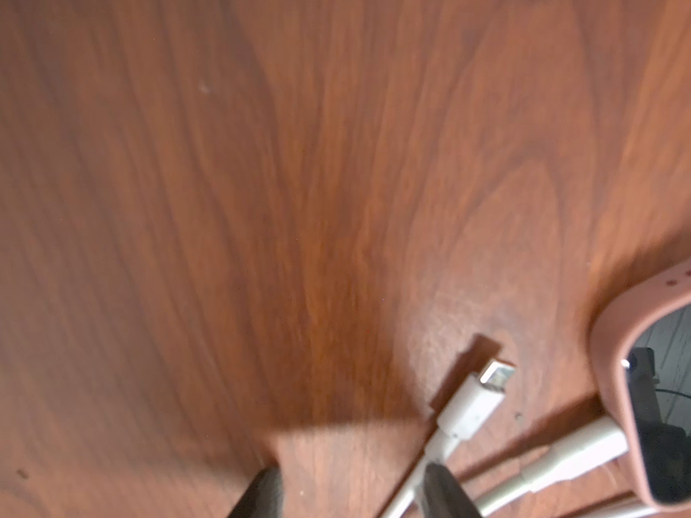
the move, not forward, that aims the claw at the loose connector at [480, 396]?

The offset is 3 centimetres to the right and 2 centimetres up.

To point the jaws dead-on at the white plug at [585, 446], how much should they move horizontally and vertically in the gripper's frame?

Adjust 7 centimetres to the right and 1 centimetre up.

